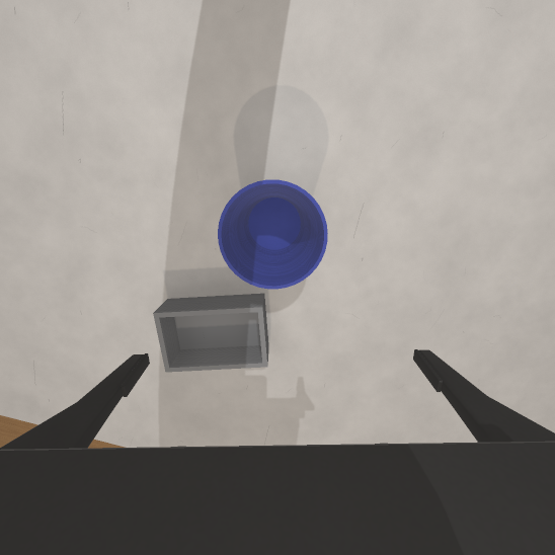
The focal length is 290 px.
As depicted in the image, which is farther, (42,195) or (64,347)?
(64,347)

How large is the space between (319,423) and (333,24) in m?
0.47

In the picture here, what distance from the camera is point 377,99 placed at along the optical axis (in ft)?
0.93

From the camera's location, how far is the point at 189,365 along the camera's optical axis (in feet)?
1.10

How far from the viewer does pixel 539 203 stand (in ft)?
1.02

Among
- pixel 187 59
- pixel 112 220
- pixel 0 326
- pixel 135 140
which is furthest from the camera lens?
pixel 0 326

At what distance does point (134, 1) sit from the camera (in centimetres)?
26.1

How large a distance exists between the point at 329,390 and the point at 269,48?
397mm

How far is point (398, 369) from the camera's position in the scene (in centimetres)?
37.8

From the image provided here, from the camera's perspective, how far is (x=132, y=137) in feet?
0.97

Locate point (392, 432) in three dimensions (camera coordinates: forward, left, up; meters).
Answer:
(0.411, -0.165, -0.223)

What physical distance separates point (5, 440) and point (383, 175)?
6.779ft

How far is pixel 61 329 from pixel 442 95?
1.664 ft

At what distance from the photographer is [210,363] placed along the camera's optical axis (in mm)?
335

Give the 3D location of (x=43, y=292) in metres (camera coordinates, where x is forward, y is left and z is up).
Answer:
(0.349, 0.283, -0.018)

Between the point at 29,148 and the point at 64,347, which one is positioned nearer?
the point at 29,148

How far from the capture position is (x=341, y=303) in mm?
350
